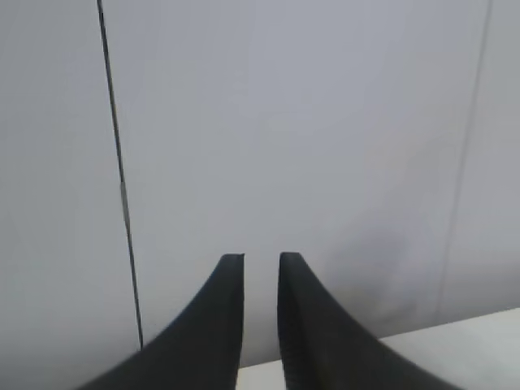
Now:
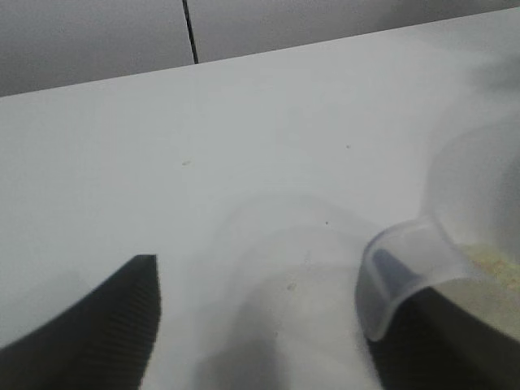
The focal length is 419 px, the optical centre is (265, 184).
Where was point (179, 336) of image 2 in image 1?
out of view
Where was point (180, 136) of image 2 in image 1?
out of view
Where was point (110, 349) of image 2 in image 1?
on the gripper
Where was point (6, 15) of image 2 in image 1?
[8, 337]
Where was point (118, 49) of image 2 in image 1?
[96, 357]
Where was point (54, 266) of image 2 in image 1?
out of view
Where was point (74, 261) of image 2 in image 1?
out of view
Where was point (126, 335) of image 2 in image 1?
on the gripper
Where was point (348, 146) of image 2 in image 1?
out of view
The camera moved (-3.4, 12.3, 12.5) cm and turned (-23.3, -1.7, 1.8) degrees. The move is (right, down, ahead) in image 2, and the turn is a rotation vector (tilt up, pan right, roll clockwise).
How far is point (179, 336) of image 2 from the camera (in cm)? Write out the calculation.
In image 1: out of view, so can't triangulate
Depth ~ 17.7 cm
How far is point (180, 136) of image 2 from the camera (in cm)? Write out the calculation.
In image 1: out of view, so can't triangulate
Depth ~ 28.0 cm
